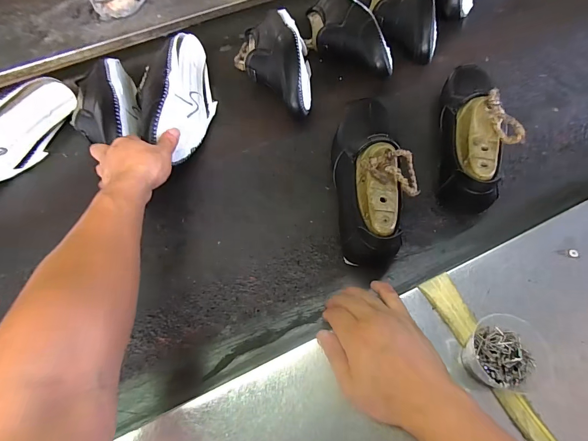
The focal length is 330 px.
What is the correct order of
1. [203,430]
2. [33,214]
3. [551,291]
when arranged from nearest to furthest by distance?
1. [203,430]
2. [551,291]
3. [33,214]

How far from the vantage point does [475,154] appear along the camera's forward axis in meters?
0.40

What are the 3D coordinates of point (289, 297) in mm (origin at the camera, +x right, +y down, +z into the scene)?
(-6, 96, 404)

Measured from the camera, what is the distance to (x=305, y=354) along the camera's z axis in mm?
334

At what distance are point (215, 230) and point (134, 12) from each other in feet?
1.86

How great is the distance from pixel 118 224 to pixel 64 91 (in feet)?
1.33

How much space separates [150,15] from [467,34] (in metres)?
0.65

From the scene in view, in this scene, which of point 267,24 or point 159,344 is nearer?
point 159,344

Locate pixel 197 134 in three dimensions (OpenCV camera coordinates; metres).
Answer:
(-0.154, -0.138, 0.526)

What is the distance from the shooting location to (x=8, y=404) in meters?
0.20

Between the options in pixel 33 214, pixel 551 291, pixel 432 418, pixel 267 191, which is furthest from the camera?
pixel 33 214

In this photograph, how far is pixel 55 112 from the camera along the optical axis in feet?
1.85

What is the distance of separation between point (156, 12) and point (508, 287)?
2.620 feet

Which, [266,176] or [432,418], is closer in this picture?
[432,418]

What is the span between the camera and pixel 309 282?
1.352 ft

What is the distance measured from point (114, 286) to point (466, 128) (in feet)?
1.44

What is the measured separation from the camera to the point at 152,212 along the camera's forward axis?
484mm

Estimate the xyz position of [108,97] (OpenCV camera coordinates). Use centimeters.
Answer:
(-27.8, -18.4, 49.1)

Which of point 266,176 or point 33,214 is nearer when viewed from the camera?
point 266,176

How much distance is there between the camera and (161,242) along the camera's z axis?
451mm

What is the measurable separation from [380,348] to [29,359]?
0.843 feet

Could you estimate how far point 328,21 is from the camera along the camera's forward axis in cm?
61.0

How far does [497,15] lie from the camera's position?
680 millimetres
